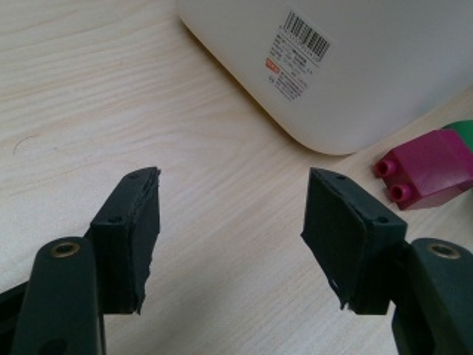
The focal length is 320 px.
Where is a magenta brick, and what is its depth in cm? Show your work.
Pixel: (429, 169)
Endpoints: (413, 139), (446, 200)
Size in pixels = √((446 - 413)² + (200 - 139)²) = 69 px
Actual size ≈ 3.6 cm
Depth = focal length × actual size / size in pixels = 320 × 3.6 / 69 = 16.7 cm
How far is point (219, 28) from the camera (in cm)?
18.0
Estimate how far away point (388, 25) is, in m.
0.114
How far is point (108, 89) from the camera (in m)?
0.180
